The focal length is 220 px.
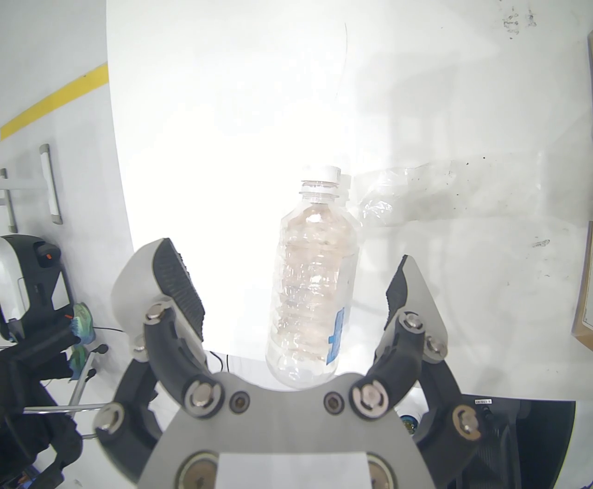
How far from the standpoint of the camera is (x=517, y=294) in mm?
172

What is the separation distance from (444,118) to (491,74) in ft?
0.15

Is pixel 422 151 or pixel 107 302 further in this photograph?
pixel 107 302

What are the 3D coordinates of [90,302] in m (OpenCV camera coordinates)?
(-1.274, 0.354, 1.361)

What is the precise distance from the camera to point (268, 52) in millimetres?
190

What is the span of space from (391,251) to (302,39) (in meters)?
0.20

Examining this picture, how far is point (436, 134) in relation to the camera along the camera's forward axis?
0.17 metres

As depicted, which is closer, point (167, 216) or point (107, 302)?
point (167, 216)

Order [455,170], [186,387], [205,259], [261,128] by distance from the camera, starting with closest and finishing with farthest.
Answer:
[186,387]
[455,170]
[261,128]
[205,259]

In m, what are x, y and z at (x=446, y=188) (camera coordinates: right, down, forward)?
(0.126, -0.047, 0.173)

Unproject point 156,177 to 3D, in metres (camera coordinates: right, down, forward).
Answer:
(-0.155, -0.083, 0.256)

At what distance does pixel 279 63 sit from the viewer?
0.19 meters

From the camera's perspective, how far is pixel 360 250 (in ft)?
0.67

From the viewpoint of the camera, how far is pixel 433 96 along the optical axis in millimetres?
162

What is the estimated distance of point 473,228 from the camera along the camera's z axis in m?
0.17

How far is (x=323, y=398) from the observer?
0.06 metres

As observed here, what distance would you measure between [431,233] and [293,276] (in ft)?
0.41

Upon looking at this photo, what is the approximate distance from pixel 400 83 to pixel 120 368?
6.353 ft

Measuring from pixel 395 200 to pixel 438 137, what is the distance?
0.06m

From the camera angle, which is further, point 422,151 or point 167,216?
point 167,216

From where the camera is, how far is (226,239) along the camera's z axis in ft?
0.80

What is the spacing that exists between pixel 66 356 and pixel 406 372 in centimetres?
211.0

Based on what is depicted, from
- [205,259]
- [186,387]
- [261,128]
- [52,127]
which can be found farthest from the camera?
[52,127]
